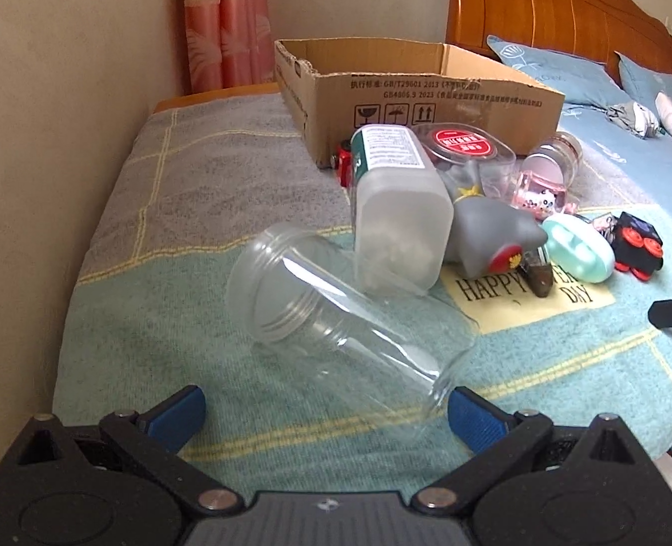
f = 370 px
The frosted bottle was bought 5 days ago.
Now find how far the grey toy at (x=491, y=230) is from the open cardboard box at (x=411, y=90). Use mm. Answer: roughly 140 millimeters
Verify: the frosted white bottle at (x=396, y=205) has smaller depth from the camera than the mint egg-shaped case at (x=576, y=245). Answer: yes
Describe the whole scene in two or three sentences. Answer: A black gripper with blue pads reaches toward a clear plastic jar lying on a grey and teal cloth with yellow lines. Behind the jar are a frosted bottle, a grey toy, a mint-coloured case and other small items, with an open cardboard box further back. A bed with blue pillows and a wooden headboard is at the upper right.
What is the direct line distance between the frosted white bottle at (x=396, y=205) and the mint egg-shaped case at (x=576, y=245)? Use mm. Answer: roughly 138 millimeters
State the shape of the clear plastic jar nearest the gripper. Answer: The jar is cylindrical.
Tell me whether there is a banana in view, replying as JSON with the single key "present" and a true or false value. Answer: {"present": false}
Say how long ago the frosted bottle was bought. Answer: 5 days ago
